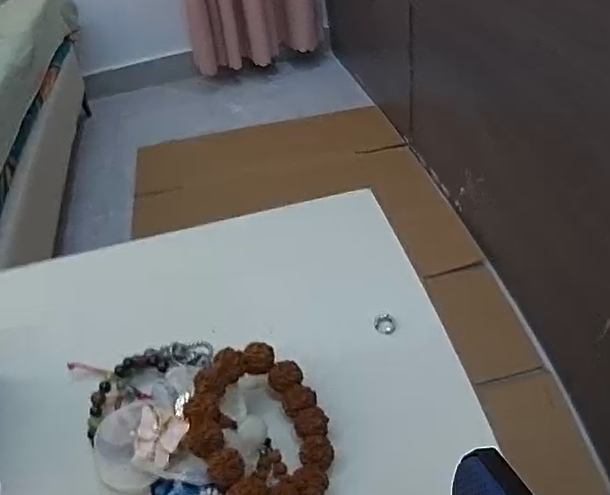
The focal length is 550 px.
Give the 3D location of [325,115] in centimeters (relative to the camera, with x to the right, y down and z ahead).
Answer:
(6.2, -36.0, 148.8)

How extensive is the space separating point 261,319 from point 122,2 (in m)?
1.574

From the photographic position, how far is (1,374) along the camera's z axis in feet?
1.086

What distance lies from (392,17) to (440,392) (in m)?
1.106

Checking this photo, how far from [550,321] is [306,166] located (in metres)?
0.687

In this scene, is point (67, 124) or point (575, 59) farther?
point (67, 124)

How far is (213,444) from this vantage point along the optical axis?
0.833ft

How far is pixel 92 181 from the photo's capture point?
4.403ft

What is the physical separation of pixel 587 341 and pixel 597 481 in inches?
7.83

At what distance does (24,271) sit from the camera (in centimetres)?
41.0

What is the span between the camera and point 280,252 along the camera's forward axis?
402 mm

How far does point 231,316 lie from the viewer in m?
0.360

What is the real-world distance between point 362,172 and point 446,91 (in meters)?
0.303

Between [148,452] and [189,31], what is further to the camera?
[189,31]

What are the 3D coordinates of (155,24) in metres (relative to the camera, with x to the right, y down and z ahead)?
(-0.459, -0.733, 1.655)

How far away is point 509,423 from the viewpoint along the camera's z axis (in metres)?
0.749

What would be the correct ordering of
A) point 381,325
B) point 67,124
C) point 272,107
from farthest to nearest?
point 272,107 > point 67,124 > point 381,325

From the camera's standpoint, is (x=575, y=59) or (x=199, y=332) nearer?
(x=199, y=332)

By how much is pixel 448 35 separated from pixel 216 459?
3.021 ft

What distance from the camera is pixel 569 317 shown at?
2.476 feet

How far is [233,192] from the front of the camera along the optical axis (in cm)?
123.7

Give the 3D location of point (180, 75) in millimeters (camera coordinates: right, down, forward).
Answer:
(-405, -585, 1778)

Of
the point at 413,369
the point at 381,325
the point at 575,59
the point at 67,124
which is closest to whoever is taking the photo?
the point at 413,369
